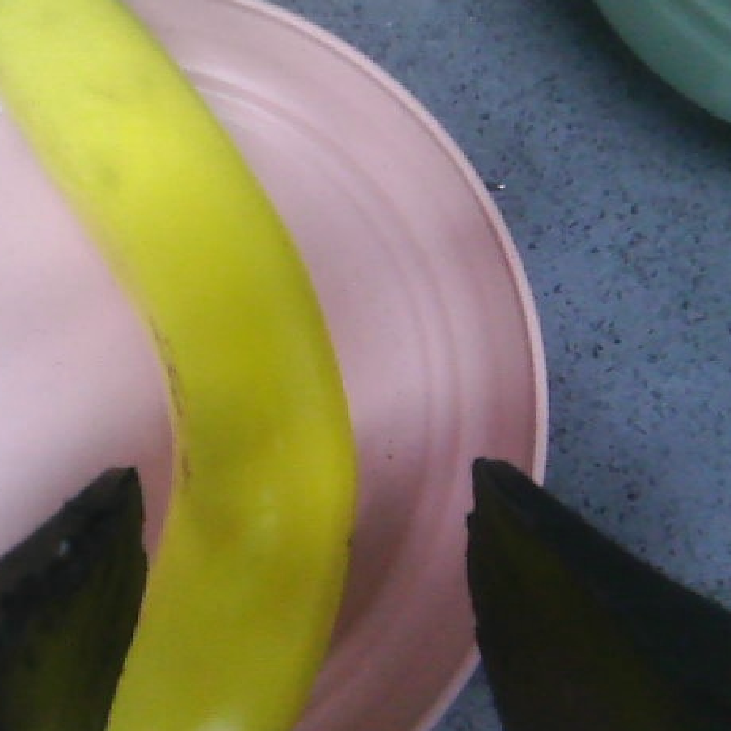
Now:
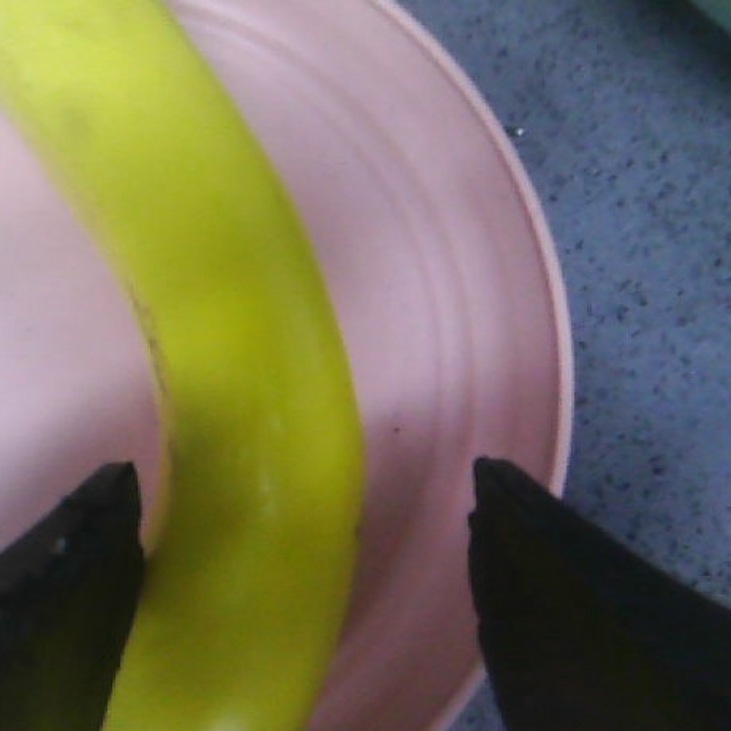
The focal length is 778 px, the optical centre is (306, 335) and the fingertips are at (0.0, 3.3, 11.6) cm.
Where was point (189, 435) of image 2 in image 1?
[200, 453]
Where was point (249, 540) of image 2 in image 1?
[250, 548]
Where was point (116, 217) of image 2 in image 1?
[141, 260]
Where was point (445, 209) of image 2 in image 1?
[433, 255]
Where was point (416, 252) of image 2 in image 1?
[407, 293]
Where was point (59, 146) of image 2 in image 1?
[93, 199]
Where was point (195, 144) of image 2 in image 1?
[211, 196]
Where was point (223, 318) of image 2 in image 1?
[235, 345]
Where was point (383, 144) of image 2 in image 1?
[377, 197]
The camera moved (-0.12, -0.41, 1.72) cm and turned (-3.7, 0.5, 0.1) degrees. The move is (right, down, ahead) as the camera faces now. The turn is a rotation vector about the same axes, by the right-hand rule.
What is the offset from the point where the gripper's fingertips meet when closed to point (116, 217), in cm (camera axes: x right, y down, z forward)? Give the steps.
In image 1: (141, 260)
Lens distortion: small, but the shift is too small to rely on once the turn is undone
Depth: about 12.8 cm
Right of the camera = (x - centre x) * depth / focal length = (116 - 306) * 12.8 / 778 = -3.1 cm
Down from the camera = (y - centre y) * depth / focal length = (217 - 335) * 12.8 / 778 = -1.9 cm
Offset = (right, down, depth) - fingertips = (-3.1, -1.9, 12.8) - (0.0, 3.3, 11.6) = (-3.1, -5.2, 1.2) cm
If I closed now, would that point be between the fingertips? no
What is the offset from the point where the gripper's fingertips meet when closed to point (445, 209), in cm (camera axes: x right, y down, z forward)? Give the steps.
In image 1: (433, 255)
Lens distortion: small
Corrected for the turn = (433, 255) rotated by (3.7, -0.5, -0.1) degrees = (427, 204)
Disparity in x = 427 - 445 = -18 px
Pixels from centre = 427 - 306 = 121 px
Depth = (focal length * move right - pixels from centre * move ahead) / disparity = (778 * (-0.12) - 121 * 1.72) / (-18) = (-93.36 - 208.12) / (-18) = -301.48 / (-18) = 16.7 cm
Right of the camera = (x - centre x) * depth / focal length = (445 - 306) * 16.7 / 778 = 3.0 cm
Down from the camera = (y - centre y) * depth / focal length = (209 - 335) * 16.7 / 778 = -2.7 cm
Offset = (right, down, depth) - fingertips = (3.0, -2.7, 16.7) - (0.0, 3.3, 11.6) = (3.0, -6.0, 5.1) cm
If I closed now, would that point be between the fingertips? no
